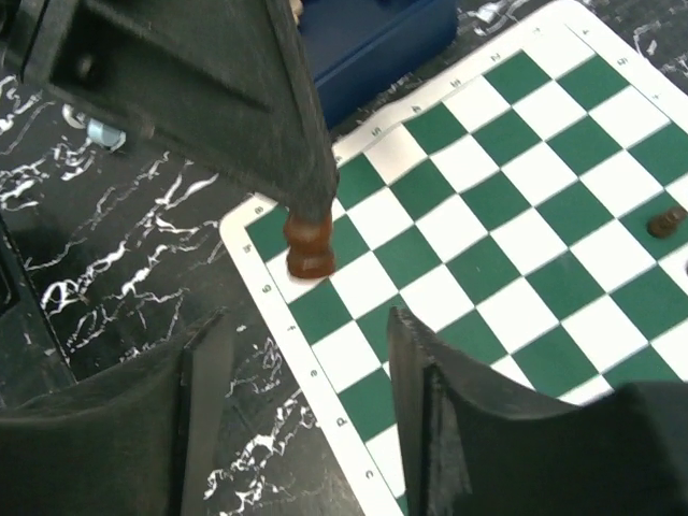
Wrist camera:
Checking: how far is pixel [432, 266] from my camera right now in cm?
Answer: Looks like 32.9 cm.
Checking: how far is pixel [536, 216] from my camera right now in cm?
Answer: Looks like 32.3 cm.
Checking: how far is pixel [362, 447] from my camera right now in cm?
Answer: Looks like 30.3 cm.
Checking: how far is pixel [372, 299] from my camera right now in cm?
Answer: Looks like 33.1 cm.
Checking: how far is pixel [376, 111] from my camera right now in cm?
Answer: Looks like 37.6 cm.
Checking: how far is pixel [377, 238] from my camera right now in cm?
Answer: Looks like 34.4 cm.
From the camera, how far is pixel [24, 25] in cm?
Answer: Somewhere near 10.0 cm.
